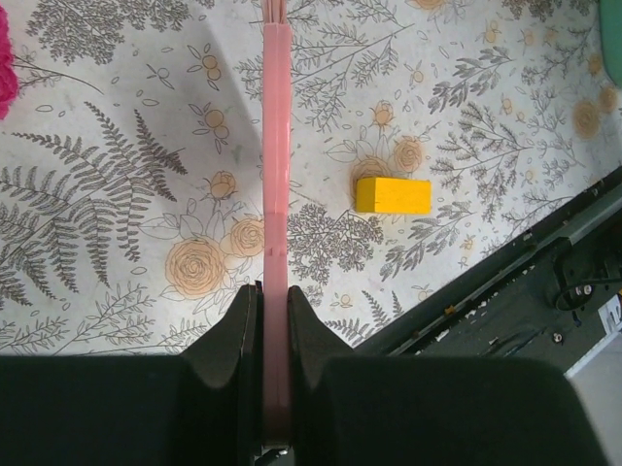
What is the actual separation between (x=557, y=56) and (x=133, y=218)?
0.412m

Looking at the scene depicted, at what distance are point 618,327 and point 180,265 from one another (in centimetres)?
46.4

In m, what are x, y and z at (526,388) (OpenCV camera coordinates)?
(0.017, 0.012, 0.034)

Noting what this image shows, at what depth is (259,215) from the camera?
11.40 inches

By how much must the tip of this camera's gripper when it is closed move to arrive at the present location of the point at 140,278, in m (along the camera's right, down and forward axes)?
(-0.095, 0.008, 0.108)

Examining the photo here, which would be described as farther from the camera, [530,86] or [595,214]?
[595,214]

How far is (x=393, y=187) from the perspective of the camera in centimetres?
30.7

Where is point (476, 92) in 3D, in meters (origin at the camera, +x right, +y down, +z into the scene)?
(0.142, -0.121, 0.372)

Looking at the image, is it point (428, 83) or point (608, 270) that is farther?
point (608, 270)

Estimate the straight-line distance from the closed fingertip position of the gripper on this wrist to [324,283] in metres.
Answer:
0.167

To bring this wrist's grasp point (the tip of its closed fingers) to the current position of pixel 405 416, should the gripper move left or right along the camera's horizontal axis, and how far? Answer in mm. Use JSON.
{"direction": "right", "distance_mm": 20}

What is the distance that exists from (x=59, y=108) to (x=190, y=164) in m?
0.081

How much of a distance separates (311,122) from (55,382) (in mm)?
288

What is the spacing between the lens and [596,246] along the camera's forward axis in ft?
1.421

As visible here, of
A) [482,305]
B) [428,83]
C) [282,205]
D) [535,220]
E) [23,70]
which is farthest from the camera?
[535,220]

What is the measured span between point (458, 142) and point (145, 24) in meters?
0.259

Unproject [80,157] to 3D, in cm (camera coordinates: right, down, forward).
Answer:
(-13.8, -4.5, 23.9)

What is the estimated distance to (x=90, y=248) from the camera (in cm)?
24.3

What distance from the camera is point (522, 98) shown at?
1.299ft

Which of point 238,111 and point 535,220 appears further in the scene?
point 535,220

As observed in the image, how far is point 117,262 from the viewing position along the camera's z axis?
250mm

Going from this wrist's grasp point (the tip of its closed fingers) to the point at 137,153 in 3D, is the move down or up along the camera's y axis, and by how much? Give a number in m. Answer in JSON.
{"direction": "up", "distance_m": 0.070}

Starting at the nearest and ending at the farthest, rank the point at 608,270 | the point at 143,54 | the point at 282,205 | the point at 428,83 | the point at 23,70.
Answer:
the point at 282,205
the point at 23,70
the point at 143,54
the point at 428,83
the point at 608,270

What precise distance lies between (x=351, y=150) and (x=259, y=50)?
0.318ft

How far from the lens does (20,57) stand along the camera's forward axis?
0.224 metres

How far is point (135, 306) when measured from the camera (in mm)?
255

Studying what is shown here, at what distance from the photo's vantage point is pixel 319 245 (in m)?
0.310
